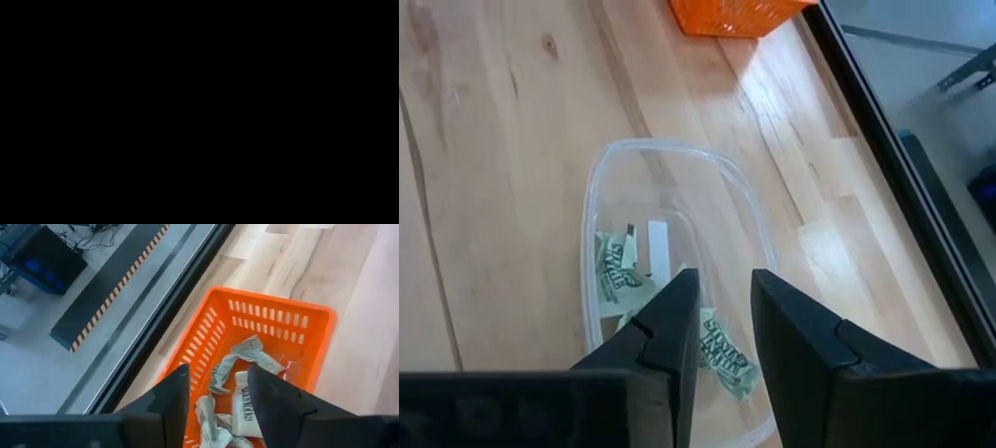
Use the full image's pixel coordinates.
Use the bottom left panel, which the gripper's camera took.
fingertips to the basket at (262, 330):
0.12m.
